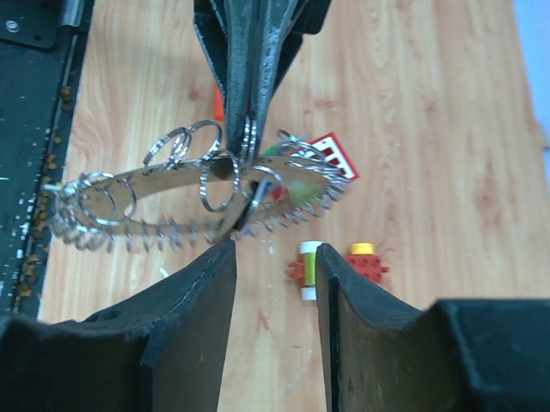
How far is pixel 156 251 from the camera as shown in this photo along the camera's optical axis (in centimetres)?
36.9

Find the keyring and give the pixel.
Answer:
(187, 184)

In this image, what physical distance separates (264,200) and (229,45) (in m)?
0.063

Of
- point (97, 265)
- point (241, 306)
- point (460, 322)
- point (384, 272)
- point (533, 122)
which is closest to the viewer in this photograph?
point (460, 322)

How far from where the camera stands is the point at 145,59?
417mm

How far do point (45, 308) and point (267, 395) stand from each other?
222 millimetres

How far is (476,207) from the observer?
0.530 meters

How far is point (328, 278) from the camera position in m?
0.102

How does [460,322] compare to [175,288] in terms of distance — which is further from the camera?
[175,288]

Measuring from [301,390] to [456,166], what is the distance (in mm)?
383

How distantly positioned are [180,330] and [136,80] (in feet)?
1.286

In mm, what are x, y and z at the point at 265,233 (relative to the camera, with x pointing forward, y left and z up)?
(412, 9, -31)

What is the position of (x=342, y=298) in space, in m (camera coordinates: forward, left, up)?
(0.085, -0.016, -0.021)

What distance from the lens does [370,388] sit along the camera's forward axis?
0.060 m

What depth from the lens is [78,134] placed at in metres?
0.373

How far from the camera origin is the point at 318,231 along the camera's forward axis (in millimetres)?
434

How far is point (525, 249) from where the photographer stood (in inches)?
21.36
